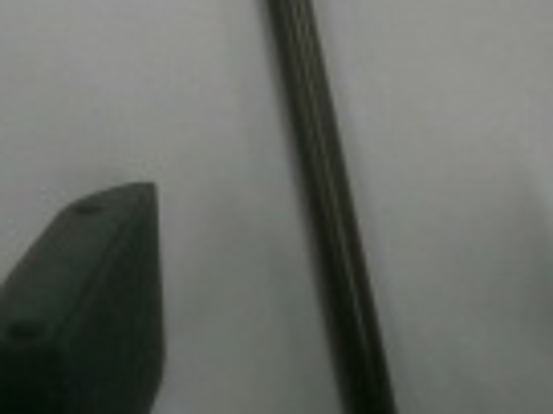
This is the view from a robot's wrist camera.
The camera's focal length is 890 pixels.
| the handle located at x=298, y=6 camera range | 11 centimeters |
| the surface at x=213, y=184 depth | 11 centimeters |
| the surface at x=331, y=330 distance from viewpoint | 11 centimeters |
